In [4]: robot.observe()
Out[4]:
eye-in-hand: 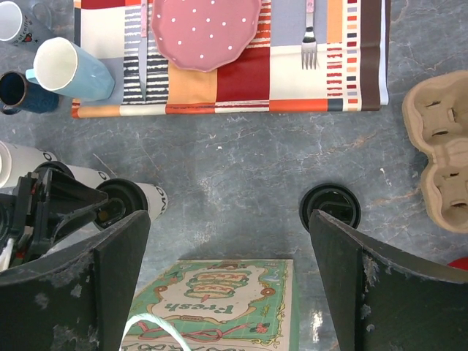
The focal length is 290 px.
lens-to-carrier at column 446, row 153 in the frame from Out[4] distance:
38cm
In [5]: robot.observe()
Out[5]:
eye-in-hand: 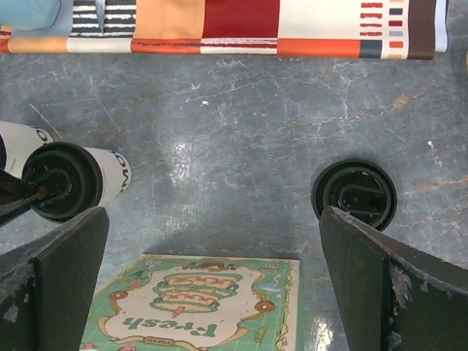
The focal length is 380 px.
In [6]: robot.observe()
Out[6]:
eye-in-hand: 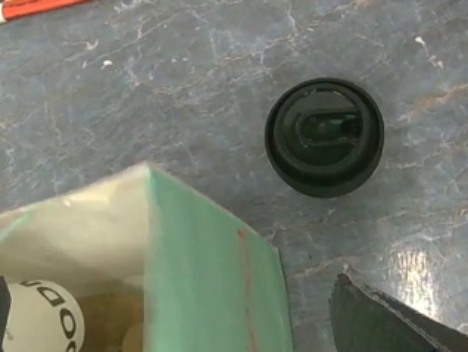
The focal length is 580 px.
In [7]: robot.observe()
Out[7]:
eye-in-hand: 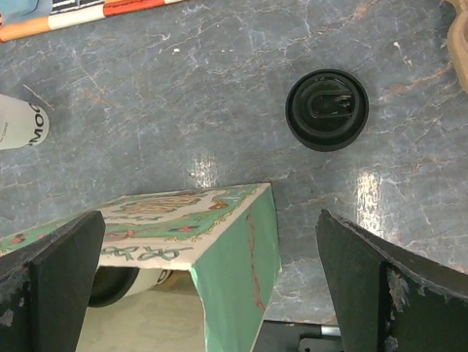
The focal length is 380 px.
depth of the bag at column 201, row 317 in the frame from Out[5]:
34cm
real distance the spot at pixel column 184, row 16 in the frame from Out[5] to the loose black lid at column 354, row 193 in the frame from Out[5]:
30cm
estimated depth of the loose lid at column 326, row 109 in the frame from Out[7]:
41cm
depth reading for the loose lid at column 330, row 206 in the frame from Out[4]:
43cm
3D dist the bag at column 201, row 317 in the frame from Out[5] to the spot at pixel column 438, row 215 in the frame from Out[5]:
29cm
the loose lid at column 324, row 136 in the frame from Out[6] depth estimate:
44cm
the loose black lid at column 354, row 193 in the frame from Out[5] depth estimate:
42cm
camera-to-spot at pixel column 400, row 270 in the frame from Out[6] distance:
46cm
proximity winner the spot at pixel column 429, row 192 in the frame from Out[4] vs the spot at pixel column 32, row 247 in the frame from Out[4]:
The spot at pixel column 32, row 247 in the frame from Out[4]
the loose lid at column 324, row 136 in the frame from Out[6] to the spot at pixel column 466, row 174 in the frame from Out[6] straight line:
11cm
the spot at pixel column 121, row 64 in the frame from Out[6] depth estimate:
53cm
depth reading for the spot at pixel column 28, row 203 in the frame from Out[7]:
57cm
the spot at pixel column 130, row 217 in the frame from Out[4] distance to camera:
13cm
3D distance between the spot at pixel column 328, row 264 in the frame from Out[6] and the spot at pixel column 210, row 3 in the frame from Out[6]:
25cm
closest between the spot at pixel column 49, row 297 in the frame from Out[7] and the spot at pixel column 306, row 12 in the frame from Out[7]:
The spot at pixel column 49, row 297 in the frame from Out[7]
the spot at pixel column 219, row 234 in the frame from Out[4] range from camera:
51cm
